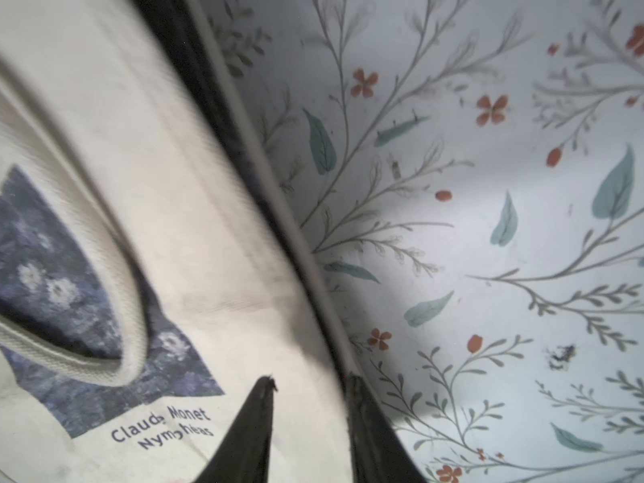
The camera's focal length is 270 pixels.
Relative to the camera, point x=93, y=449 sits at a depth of 19 centimeters.
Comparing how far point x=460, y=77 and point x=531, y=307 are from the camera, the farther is point x=531, y=307.
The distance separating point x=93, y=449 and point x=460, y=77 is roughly 32 centimeters.
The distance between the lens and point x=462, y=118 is 13 centimeters.
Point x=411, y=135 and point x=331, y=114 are 4 centimeters apart.
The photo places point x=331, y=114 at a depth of 14 centimeters.
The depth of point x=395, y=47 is 13 centimeters.
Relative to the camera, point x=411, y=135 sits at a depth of 14 centimeters.
